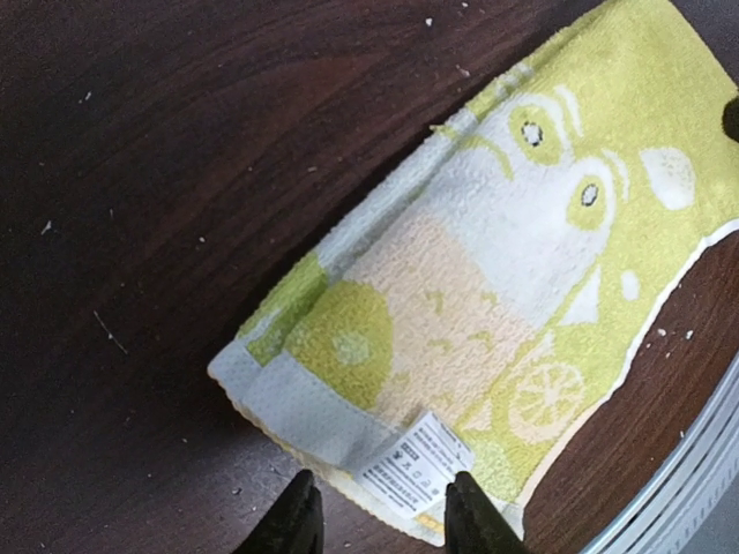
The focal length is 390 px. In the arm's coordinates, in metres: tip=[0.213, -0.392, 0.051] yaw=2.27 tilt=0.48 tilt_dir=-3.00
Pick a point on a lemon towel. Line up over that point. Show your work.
Lemon towel: pixel (489, 293)
Where the gripper would land: (365, 457)
Error right in the picture ≈ 0.042 m
Error up in the picture ≈ 0.051 m
Picture right, in the arm's axes = (cos(yaw), sin(yaw)) = (cos(2.27), sin(2.27)) = (-0.644, 0.765)
Picture up, in the arm's axes = (-sin(yaw), cos(yaw)) = (-0.765, -0.644)
Move = error right × picture right + error up × picture up = 0.042 × (-0.644, 0.765) + 0.051 × (-0.765, -0.644) = (-0.066, -0.001) m
Target = tip + move = (0.213, -0.392) + (-0.066, -0.001) = (0.147, -0.393) m
Length of the move = √((-0.066)² + (-0.001)²) = 0.066 m
Already lined up (within 0.02 m)? 0.066 ≥ 0.02, so no
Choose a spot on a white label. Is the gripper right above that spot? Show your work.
White label: pixel (409, 476)
Where the gripper would land: (365, 457)
Error right in the picture ≈ 0.014 m
Error up in the picture ≈ -0.008 m
Picture right, in the arm's axes = (cos(yaw), sin(yaw)) = (cos(2.27), sin(2.27)) = (-0.644, 0.765)
Picture up, in the arm's axes = (-sin(yaw), cos(yaw)) = (-0.765, -0.644)
Move = error right × picture right + error up × picture up = 0.014 × (-0.644, 0.765) + (-0.008) × (-0.765, -0.644) = (-0.003, 0.016) m
Target = tip + move = (0.213, -0.392) + (-0.003, 0.016) = (0.210, -0.376) m
Length of the move = √((-0.003)² + 0.016²) = 0.016 m
Lined up (within 0.02 m)? 0.016 < 0.02, so yes
